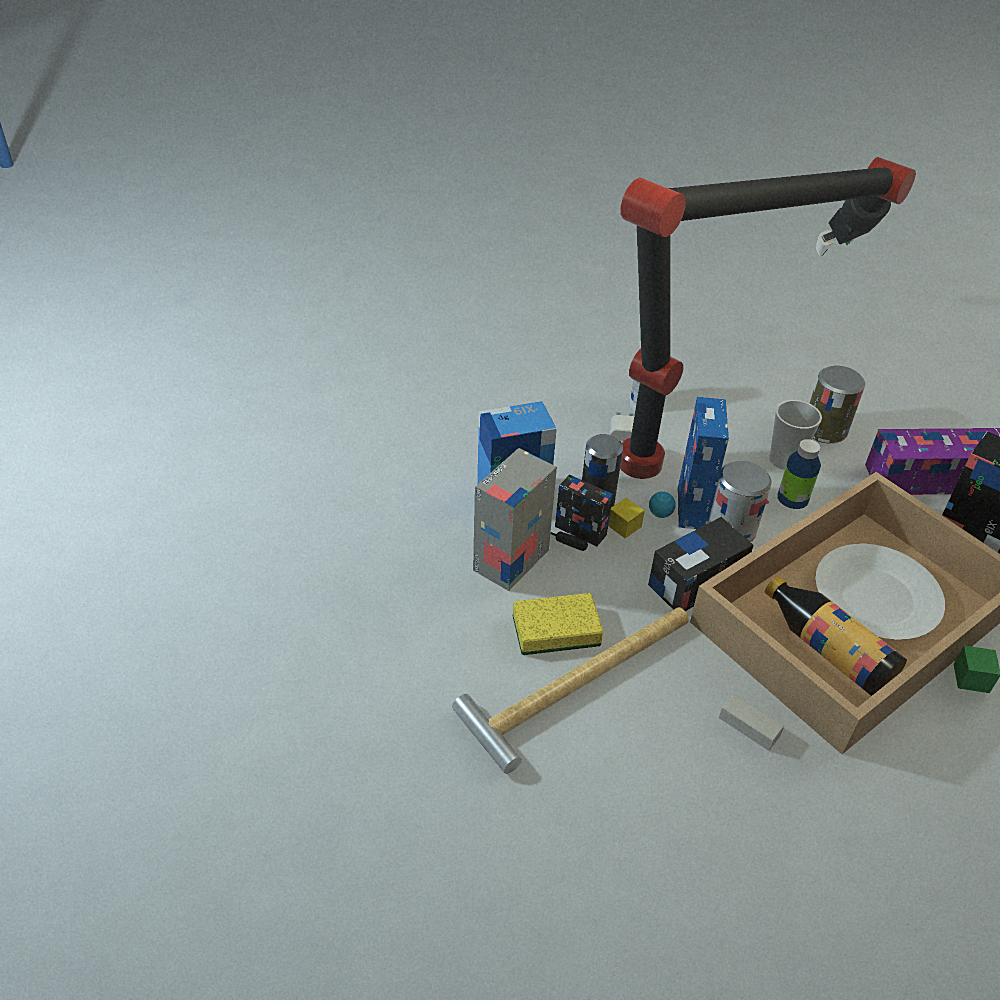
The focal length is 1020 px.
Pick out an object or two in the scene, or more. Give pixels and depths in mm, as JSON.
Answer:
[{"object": "block", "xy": [751, 722], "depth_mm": 1253}, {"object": "box", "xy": [583, 510], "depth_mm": 1460}]

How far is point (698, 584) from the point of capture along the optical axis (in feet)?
4.526

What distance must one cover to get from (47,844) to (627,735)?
2.233 feet

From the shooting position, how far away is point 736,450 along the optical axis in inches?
65.27

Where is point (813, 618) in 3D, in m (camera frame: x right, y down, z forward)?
(0.410, 0.155, 1.329)

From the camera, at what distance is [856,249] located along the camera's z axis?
7.015ft

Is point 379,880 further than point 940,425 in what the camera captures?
No

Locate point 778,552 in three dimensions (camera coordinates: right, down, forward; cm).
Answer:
(38.9, 7.3, 142.1)

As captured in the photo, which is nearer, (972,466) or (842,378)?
(972,466)

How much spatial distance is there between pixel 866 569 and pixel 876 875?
18.52 inches

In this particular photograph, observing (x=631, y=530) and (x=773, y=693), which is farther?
(x=631, y=530)

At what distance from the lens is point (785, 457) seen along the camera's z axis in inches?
63.28

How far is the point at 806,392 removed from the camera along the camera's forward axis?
1.776 metres

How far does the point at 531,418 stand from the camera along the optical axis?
1454 millimetres

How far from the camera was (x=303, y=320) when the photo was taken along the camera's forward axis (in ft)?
6.176

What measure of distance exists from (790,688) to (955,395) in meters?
0.788

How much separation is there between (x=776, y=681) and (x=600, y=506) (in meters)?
0.336

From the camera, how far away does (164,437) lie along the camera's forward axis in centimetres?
163.4
